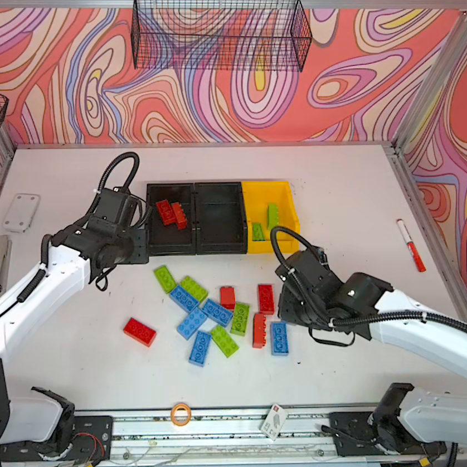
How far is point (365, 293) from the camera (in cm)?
58.7
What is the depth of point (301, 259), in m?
0.641
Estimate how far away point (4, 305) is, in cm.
47.7
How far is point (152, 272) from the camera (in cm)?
96.1
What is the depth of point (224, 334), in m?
0.870
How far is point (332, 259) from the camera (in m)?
0.995
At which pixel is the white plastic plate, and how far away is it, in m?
(23, 208), 1.073 m
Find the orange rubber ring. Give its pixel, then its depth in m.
(180, 405), 0.772 m
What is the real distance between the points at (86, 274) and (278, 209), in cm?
61.3
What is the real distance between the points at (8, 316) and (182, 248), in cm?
53.7
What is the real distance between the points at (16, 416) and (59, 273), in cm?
18.9
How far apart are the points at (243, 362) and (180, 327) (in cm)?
14.7
